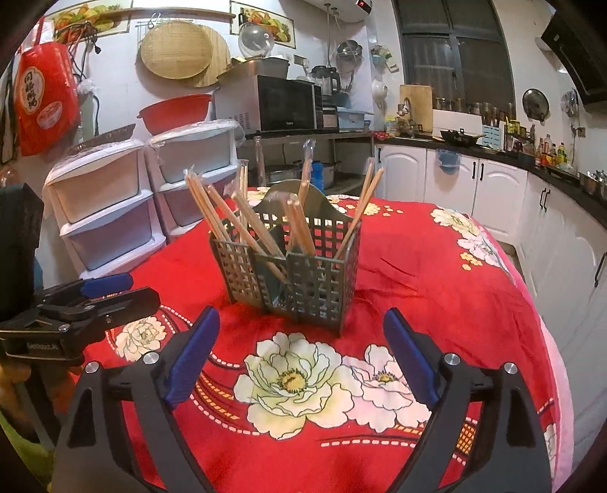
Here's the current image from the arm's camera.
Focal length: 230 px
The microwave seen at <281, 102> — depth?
87.2 centimetres
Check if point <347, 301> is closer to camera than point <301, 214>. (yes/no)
no
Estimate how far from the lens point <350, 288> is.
26.9 centimetres
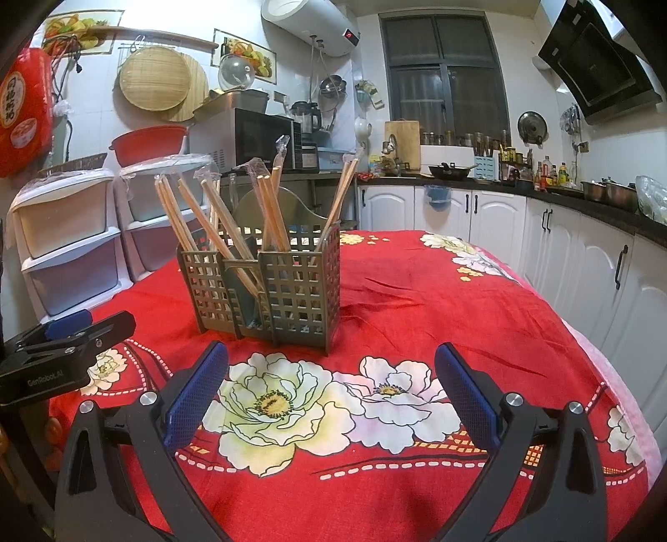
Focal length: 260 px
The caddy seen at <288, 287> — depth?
23.8 centimetres
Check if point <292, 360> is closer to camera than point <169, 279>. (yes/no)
yes
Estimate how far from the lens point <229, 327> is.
27.9 centimetres
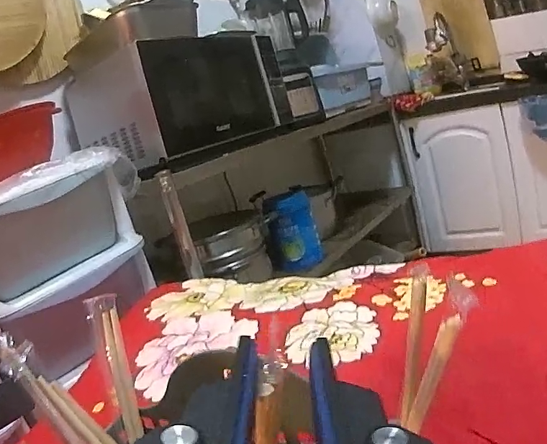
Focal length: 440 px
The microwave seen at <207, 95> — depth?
94.8 centimetres
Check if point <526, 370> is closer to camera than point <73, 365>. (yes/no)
yes
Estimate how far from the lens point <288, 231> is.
112.7 centimetres
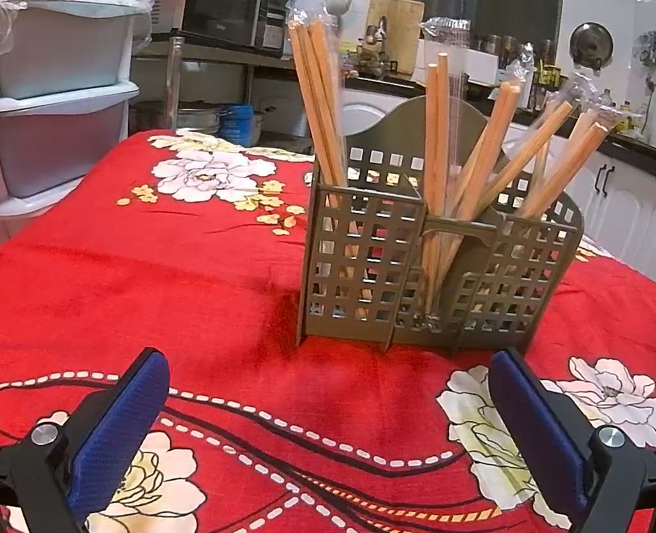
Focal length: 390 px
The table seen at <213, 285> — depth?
28.6 centimetres
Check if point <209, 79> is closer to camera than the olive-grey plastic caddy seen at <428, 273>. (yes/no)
no
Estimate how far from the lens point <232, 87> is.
165.6 centimetres
